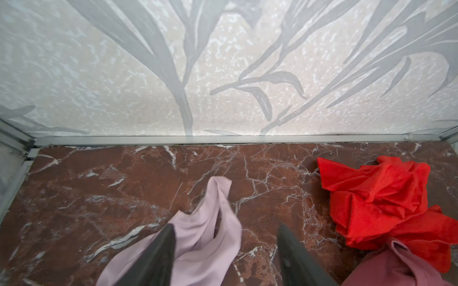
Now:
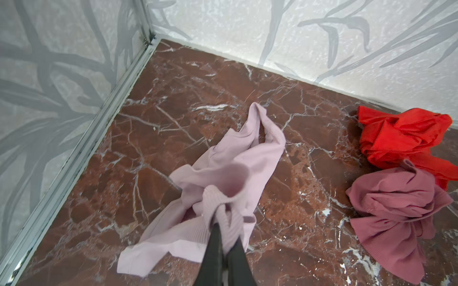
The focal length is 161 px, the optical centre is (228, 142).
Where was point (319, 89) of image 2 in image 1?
[265, 148]
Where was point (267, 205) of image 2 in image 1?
out of view
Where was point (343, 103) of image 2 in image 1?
[298, 157]
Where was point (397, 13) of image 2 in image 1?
[324, 58]
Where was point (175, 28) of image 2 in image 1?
[59, 128]
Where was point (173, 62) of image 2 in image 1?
[57, 182]
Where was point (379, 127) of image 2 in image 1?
[349, 204]
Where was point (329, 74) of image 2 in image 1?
[273, 125]
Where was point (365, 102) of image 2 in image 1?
[323, 144]
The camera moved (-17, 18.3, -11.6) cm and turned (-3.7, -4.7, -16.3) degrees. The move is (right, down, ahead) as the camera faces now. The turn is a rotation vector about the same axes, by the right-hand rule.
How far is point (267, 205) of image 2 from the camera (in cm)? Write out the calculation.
Match in image 1: out of view, so can't triangulate
Depth by eye ≈ 36.5 cm
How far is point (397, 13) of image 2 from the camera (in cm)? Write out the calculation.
Match in image 1: (324, 58)
Lens distortion: small, but non-square pixels can throw off triangulation
Depth by eye ≈ 37.2 cm
